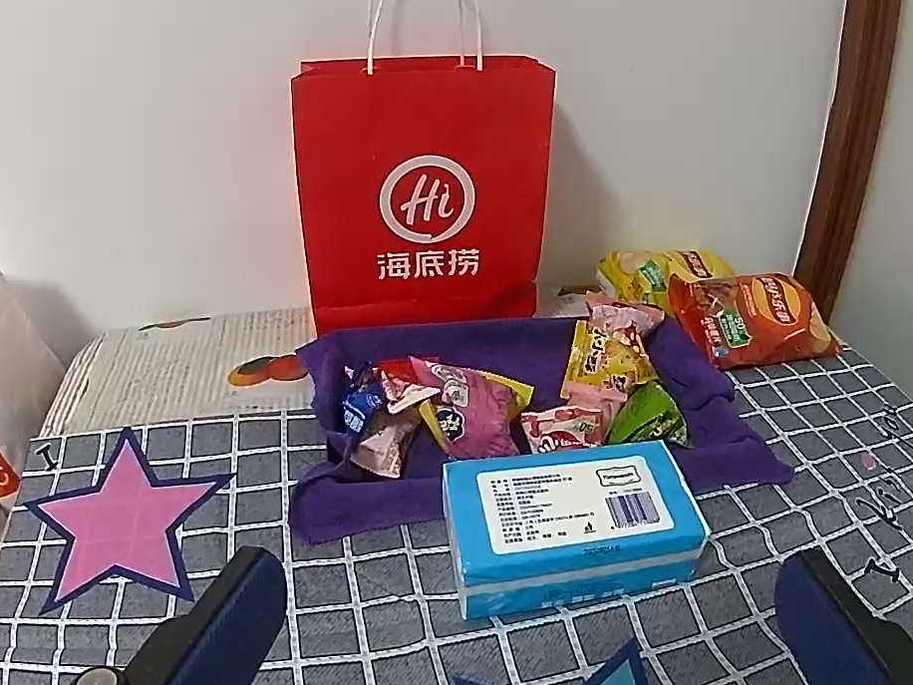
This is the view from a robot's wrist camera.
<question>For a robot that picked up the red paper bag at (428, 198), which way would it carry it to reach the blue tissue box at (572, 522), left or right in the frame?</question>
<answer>right</answer>
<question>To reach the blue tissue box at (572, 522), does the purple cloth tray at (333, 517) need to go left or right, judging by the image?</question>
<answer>right</answer>
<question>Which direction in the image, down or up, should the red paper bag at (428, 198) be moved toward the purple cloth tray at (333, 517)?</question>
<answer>down</answer>
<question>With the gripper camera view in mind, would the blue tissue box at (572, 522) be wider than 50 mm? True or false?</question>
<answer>true</answer>
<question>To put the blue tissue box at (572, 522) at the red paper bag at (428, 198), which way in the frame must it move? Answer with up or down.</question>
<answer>up</answer>
